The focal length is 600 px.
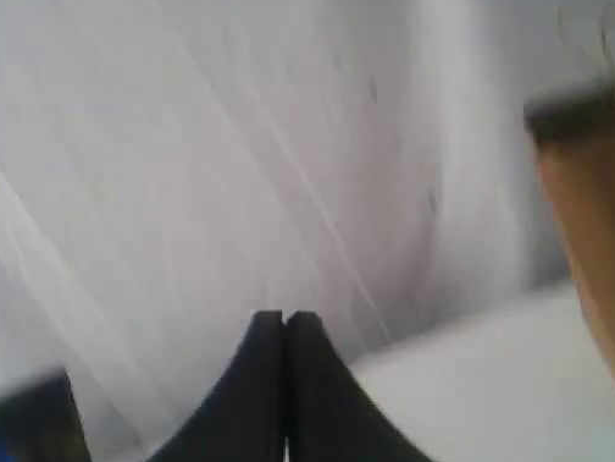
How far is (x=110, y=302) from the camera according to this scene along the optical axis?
2.047 ft

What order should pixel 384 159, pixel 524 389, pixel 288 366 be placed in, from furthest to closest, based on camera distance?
pixel 384 159, pixel 524 389, pixel 288 366

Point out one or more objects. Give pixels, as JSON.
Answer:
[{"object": "bag", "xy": [609, 246]}]

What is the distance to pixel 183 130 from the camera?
55.6 centimetres

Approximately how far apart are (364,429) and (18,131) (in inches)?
22.07

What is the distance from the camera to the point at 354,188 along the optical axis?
0.583 metres

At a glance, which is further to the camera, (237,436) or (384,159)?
(384,159)

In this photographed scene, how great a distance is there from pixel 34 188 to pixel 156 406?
0.275 metres

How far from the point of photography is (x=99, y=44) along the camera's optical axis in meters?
0.523

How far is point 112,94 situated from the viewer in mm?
541

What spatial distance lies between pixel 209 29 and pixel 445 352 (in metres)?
0.381

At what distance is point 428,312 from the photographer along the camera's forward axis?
2.094 ft

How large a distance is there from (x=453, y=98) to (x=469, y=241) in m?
0.144

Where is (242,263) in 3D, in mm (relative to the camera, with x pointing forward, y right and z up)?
(611, -67, -33)

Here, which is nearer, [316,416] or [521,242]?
[316,416]

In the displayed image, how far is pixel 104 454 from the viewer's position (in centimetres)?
69.5

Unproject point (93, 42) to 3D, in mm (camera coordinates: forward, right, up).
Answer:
(522, -191, 169)

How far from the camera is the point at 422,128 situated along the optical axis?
1.843 feet
